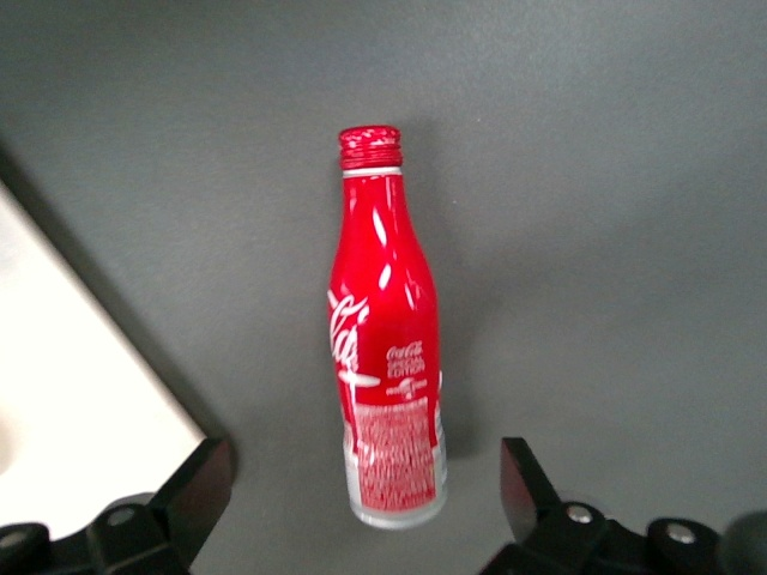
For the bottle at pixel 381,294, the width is 4.9 centimeters.
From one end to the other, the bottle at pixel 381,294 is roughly 18.6 centimeters.
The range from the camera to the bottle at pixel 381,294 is 19.8 centimeters.
